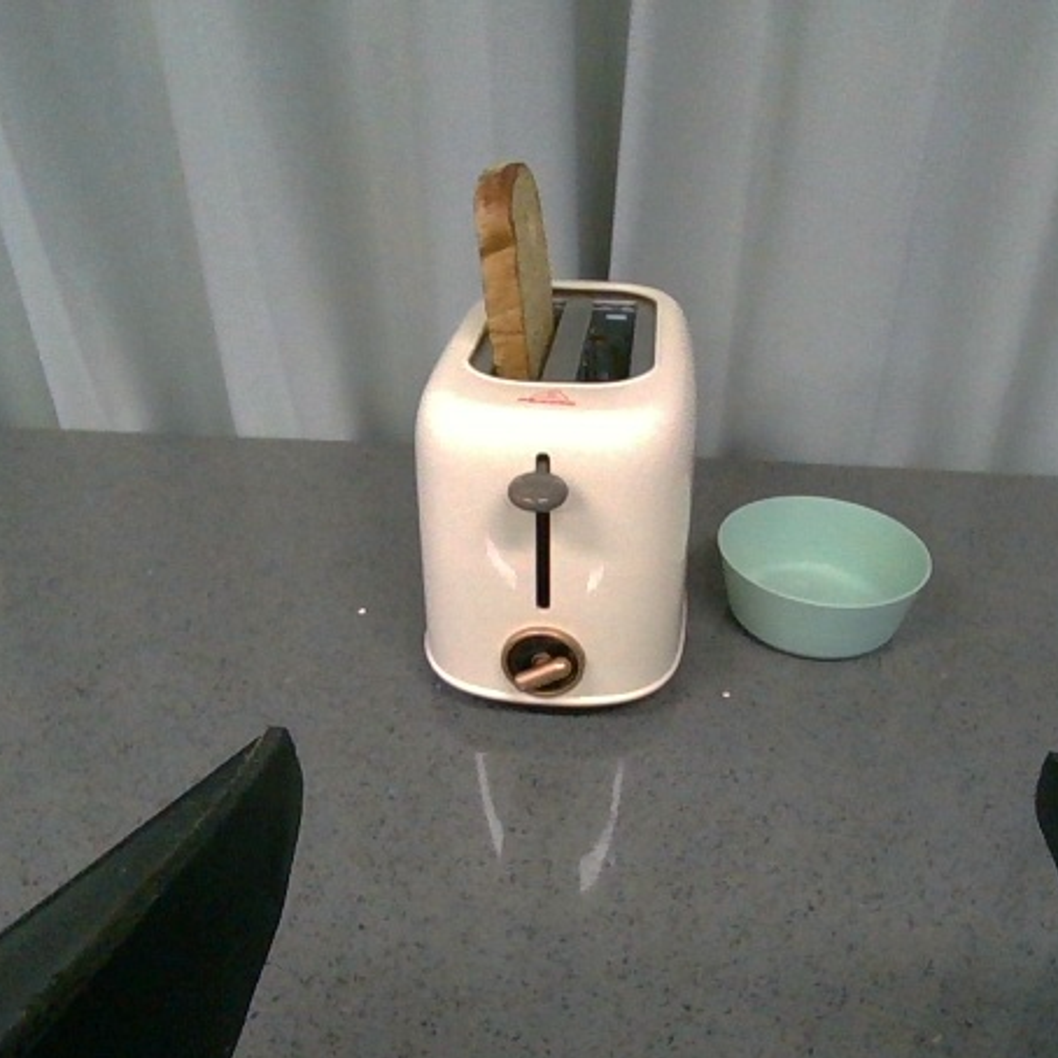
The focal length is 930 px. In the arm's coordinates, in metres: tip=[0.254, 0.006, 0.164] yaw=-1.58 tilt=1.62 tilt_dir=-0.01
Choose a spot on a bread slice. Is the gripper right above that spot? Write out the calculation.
Bread slice: pixel (516, 266)
Spot straight below the gripper: below the image
Gap right in the image ≈ -0.036 m
Gap up in the image ≈ 0.357 m
Image right, in the arm's axes = (cos(yaw), sin(yaw)) = (cos(-1.58), sin(-1.58)) = (-0.009, -1.000)
Image up, in the arm's axes = (-sin(yaw), cos(yaw)) = (1.000, -0.009)
Move = gap right * image right + gap up * image up = -0.036 * (-0.009, -1.000) + 0.357 * (1.000, -0.009) = (0.357, 0.033) m
Target = tip + move = (0.254, 0.006) + (0.357, 0.033) = (0.611, 0.039) m
Distance to move = sqrt(0.357^2 + 0.033^2) = 0.359 m
Lined up (within 0.02 m)? 0.359 >= 0.02, so no
